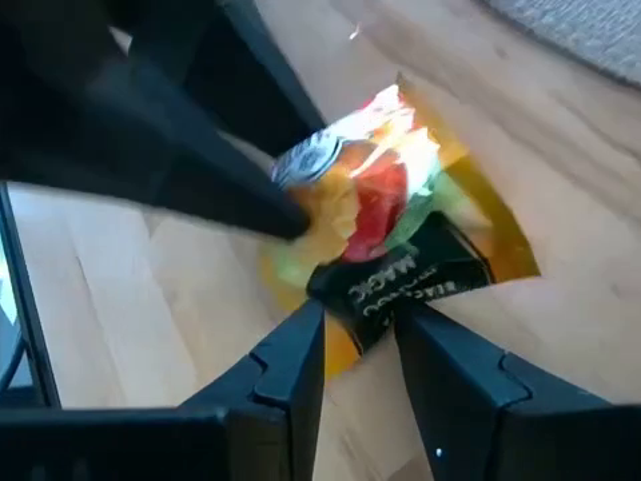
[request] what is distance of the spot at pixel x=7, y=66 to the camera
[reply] About 73 millimetres.
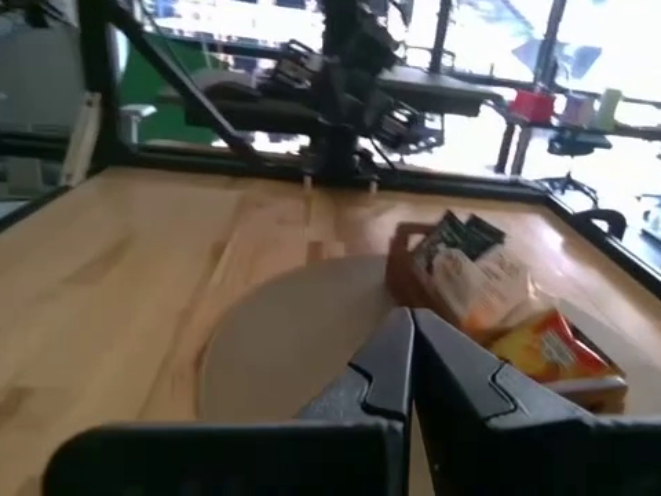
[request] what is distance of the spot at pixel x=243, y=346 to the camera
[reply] About 350 millimetres.
